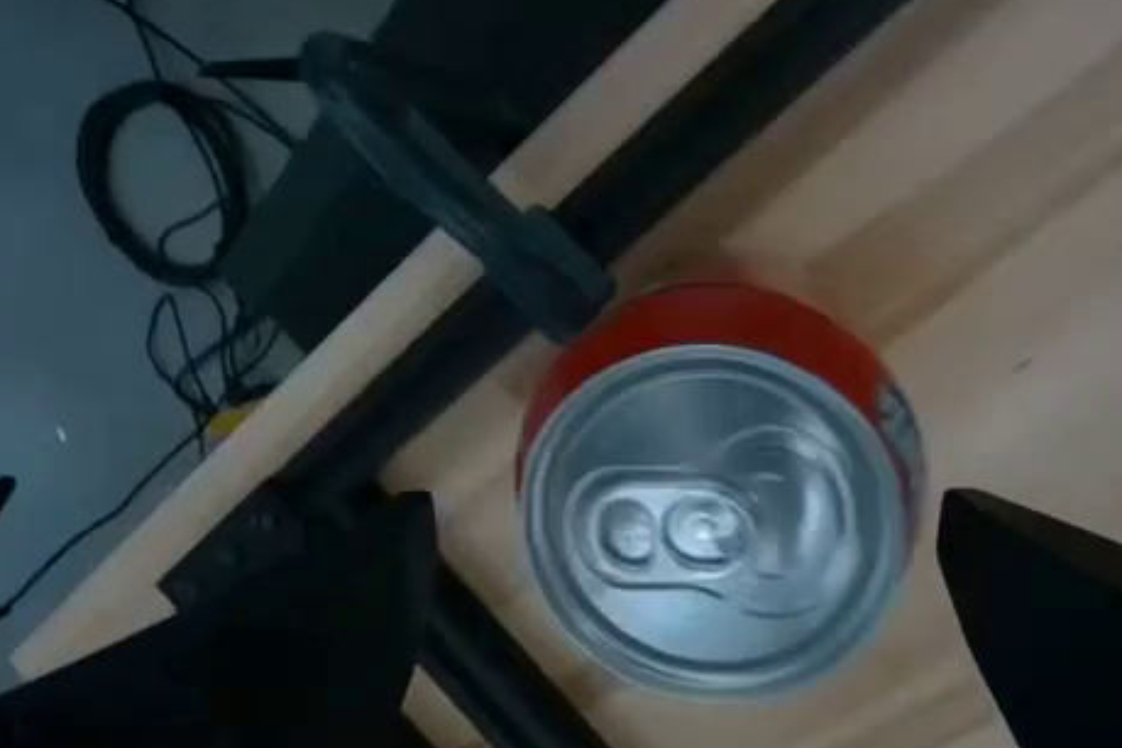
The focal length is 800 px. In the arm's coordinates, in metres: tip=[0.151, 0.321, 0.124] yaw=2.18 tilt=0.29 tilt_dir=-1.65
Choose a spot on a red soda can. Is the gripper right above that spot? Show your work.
Red soda can: at (712, 519)
Going straight down, the gripper lands at: (683, 523)
Error right in the picture: about 0.004 m
Error up in the picture: about 0.001 m
Picture right, in the arm's axes = (cos(yaw), sin(yaw)) = (cos(2.18), sin(2.18)) = (-0.572, 0.820)
Picture up, in the arm's axes = (-sin(yaw), cos(yaw)) = (-0.820, -0.572)
Move = error right * picture right + error up * picture up = 0.004 * (-0.572, 0.820) + 0.001 * (-0.820, -0.572) = (-0.003, 0.003) m
Target = tip + move = (0.151, 0.321) + (-0.003, 0.003) = (0.148, 0.324) m
Length of the move = sqrt((-0.003)^2 + 0.003^2) = 0.004 m
Lined up (within 0.02 m)? 0.004 < 0.02, so yes
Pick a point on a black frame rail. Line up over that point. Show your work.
Black frame rail: at (680, 130)
Going straight down, the gripper lands at: (683, 523)
Error right in the picture: about -0.015 m
Error up in the picture: about 0.069 m
Picture right, in the arm's axes = (cos(yaw), sin(yaw)) = (cos(2.18), sin(2.18)) = (-0.572, 0.820)
Picture up, in the arm's axes = (-sin(yaw), cos(yaw)) = (-0.820, -0.572)
Move = error right * picture right + error up * picture up = -0.015 * (-0.572, 0.820) + 0.069 * (-0.820, -0.572) = (-0.048, -0.052) m
Target = tip + move = (0.151, 0.321) + (-0.048, -0.052) = (0.103, 0.269) m
Length of the move = sqrt((-0.048)^2 + (-0.052)^2) = 0.071 m
Lined up to begin with (within 0.02 m)? 0.071 >= 0.02, so no
